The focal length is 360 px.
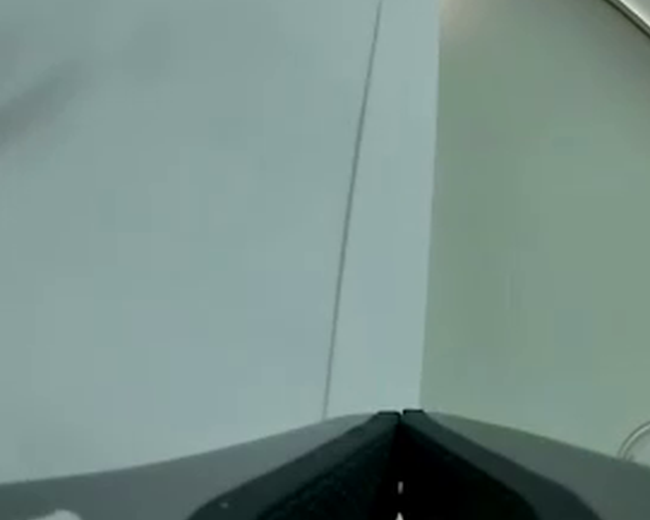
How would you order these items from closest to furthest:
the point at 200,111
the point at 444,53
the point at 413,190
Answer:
the point at 200,111, the point at 413,190, the point at 444,53

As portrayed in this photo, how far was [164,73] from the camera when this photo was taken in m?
0.343

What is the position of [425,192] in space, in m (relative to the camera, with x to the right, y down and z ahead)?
(0.110, -0.074, 0.384)

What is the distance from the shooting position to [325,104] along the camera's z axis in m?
0.377

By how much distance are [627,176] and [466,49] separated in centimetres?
60.5

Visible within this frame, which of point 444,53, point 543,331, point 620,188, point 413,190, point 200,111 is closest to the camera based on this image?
point 200,111

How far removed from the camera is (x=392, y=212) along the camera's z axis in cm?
37.0

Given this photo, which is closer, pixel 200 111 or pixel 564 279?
pixel 200 111

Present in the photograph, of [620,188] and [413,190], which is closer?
[413,190]

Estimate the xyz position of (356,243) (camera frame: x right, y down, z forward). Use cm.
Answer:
(3.0, -1.6, 35.5)

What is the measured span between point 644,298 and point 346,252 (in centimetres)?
88.9

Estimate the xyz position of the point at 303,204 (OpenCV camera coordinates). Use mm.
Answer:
(-22, -53, 352)

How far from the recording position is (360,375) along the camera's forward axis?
1.088 feet

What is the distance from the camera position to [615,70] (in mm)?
881

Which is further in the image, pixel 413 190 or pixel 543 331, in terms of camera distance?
pixel 543 331

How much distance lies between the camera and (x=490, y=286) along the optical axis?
0.600m

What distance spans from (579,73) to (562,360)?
2.733 feet

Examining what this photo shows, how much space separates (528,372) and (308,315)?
1.612 ft

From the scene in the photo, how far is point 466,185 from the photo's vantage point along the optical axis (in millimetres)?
623

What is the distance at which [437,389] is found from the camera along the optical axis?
1.782 ft

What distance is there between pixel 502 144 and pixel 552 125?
208 millimetres

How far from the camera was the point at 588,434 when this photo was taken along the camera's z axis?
606 mm
